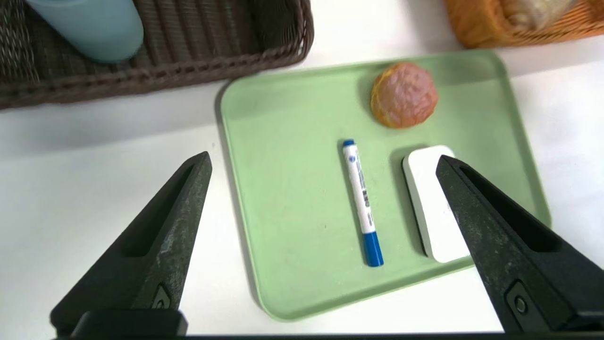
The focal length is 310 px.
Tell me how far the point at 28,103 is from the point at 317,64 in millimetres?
282

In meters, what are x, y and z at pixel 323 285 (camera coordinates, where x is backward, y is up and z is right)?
(-0.334, -0.125, 0.024)

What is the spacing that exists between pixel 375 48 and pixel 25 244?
1.448 feet

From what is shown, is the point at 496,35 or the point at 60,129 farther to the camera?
the point at 496,35

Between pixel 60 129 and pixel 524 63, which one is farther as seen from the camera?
pixel 524 63

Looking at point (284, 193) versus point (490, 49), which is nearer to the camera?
point (284, 193)

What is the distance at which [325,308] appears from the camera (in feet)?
1.085

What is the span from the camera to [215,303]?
31.3cm

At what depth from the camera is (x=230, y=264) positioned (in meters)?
0.322

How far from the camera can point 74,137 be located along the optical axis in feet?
1.027

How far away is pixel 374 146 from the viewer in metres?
0.370

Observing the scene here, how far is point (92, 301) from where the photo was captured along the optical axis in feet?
0.203

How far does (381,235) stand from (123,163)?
0.967 feet

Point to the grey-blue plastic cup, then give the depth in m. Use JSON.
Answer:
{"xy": [106, 34], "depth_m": 0.263}

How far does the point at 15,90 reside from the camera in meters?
0.220

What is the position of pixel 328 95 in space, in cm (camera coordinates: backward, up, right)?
(-36.9, 9.3, 3.2)

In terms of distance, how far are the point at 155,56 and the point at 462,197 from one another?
1.120ft

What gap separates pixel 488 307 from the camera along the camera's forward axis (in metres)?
0.366
